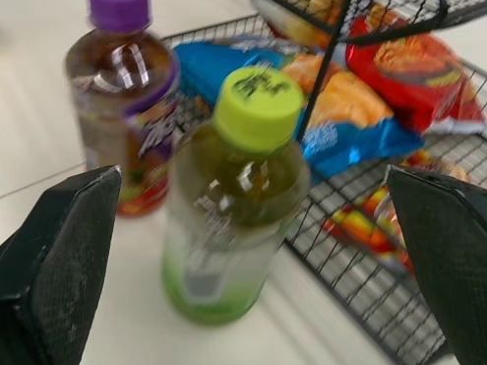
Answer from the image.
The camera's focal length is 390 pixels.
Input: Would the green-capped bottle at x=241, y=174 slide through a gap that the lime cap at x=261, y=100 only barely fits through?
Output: no
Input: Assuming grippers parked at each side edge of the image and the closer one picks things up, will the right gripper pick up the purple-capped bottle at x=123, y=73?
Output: no
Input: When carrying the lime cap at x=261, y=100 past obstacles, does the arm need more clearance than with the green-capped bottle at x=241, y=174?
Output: no
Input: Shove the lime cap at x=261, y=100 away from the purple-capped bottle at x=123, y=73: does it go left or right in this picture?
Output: right
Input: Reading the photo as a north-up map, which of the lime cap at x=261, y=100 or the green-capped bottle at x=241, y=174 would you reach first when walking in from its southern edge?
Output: the green-capped bottle
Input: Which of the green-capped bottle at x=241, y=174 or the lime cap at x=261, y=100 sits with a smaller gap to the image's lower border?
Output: the green-capped bottle
